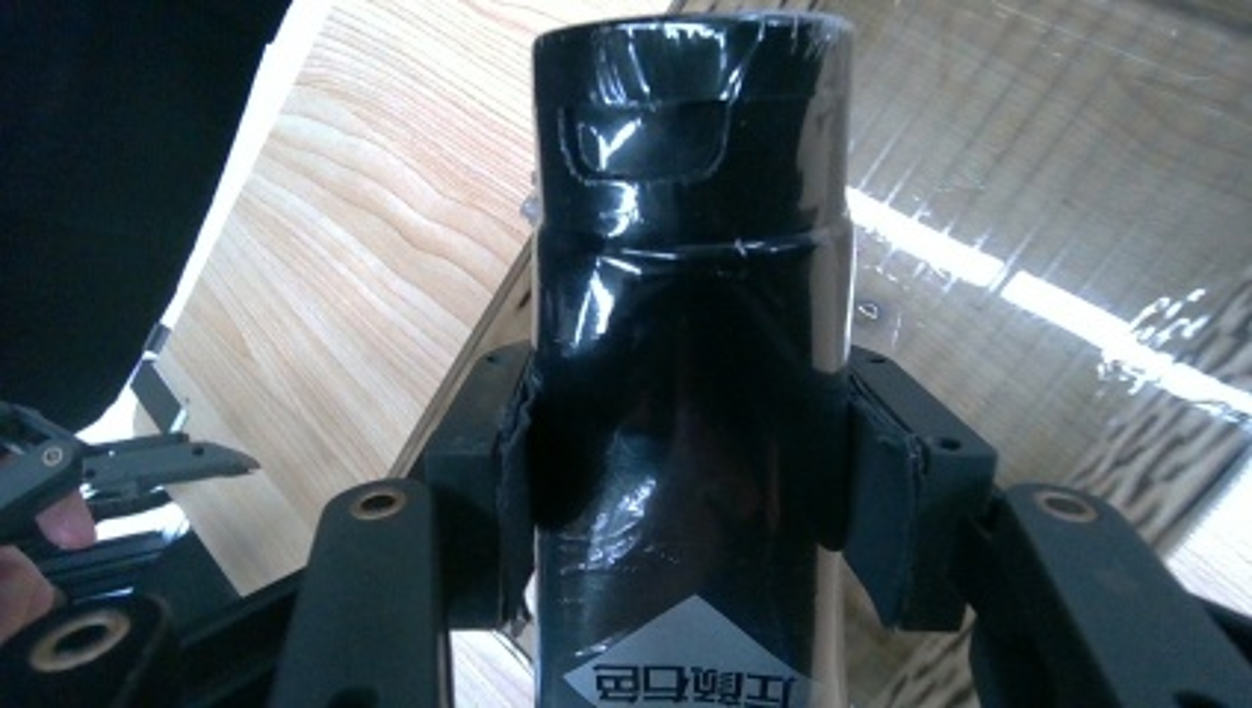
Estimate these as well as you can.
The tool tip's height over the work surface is 11.8 centimeters.
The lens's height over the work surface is 22.4 centimeters.
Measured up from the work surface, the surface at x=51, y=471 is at 13.0 centimeters.
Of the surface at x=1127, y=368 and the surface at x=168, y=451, the surface at x=168, y=451 is higher.
